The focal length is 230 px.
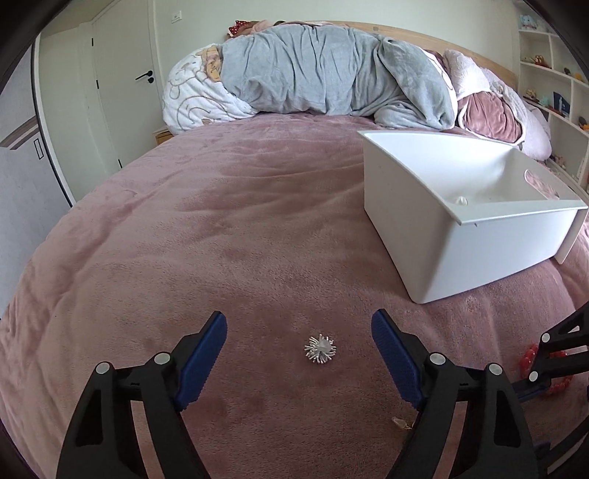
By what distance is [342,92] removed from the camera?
635 millimetres

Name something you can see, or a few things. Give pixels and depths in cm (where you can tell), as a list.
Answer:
- spiky silver brooch [320,349]: 14.3 cm
- door [120,92]
- white box [460,221]: 9.1 cm

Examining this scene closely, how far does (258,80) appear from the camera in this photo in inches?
22.96

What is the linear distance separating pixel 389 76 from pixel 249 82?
462mm

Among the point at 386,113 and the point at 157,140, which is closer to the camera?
the point at 386,113

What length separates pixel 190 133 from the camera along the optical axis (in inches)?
22.68

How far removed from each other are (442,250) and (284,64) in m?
0.793

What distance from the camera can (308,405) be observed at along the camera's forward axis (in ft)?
0.387

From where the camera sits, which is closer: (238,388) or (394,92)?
(238,388)

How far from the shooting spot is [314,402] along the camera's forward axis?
0.391 feet

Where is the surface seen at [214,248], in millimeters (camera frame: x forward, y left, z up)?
(223, 85, 6)

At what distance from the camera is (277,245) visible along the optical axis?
227 mm

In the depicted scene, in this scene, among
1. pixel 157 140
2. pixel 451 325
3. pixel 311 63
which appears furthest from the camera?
pixel 157 140

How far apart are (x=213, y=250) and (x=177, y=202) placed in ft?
0.446

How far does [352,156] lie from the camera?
1.332 ft

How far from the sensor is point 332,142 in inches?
18.54

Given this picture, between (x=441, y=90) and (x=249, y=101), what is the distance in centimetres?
65.0

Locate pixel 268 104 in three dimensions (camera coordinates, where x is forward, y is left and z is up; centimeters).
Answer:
(68.9, 10.4, 54.5)
